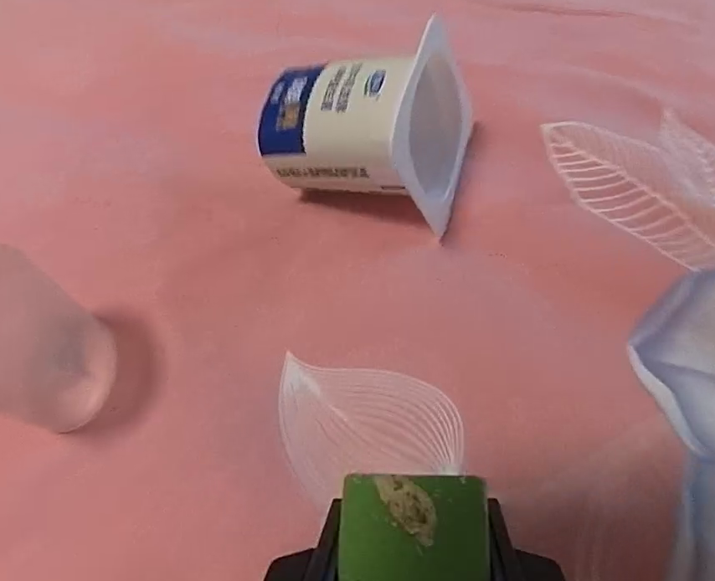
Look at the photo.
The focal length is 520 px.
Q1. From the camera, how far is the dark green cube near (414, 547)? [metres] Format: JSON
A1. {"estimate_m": 0.086}

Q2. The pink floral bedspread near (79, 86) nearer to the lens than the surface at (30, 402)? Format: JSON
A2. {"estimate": false}

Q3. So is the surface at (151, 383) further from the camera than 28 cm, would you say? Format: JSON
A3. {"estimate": false}

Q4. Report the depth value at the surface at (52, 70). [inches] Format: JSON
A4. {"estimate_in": 11.9}

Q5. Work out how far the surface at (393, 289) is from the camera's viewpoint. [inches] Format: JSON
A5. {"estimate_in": 6.8}

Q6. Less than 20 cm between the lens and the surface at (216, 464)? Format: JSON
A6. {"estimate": true}

